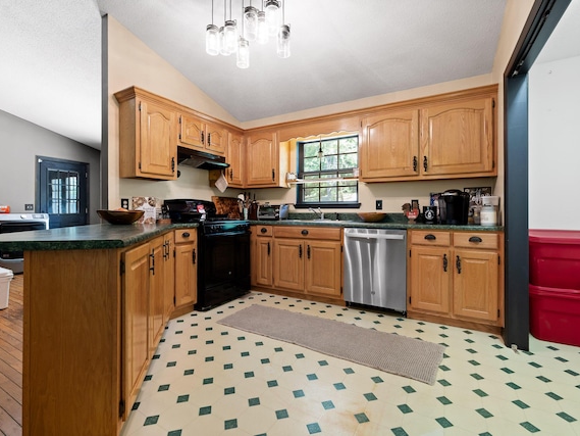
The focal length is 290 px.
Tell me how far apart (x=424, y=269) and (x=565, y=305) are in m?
1.00

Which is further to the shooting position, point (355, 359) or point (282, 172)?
point (282, 172)

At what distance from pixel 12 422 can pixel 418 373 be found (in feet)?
7.31

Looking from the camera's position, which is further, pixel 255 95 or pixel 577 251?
pixel 255 95

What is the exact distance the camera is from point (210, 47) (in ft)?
7.57

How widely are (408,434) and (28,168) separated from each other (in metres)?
6.95

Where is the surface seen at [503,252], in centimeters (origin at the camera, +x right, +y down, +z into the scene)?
(173, 28, 239)

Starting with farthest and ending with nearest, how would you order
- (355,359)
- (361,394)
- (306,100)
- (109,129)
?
(306,100), (109,129), (355,359), (361,394)

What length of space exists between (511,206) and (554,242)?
487mm

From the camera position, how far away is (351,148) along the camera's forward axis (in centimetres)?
397

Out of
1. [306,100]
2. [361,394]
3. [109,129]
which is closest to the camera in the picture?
[361,394]

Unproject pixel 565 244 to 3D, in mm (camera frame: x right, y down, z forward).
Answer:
(2124, 205, 2268)

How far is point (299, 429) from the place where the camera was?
4.57 ft

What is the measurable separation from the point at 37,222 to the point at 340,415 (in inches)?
227

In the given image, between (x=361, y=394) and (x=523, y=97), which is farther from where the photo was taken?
(x=523, y=97)

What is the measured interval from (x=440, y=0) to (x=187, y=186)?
317 cm

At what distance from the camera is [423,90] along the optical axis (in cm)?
327

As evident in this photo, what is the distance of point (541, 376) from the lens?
1.84 metres

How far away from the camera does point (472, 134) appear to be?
2835mm

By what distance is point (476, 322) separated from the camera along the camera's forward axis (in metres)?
2.54

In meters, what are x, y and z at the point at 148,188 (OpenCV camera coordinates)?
(-1.58, -0.33, 3.27)

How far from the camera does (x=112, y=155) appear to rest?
2919 mm

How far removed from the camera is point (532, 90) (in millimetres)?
2747
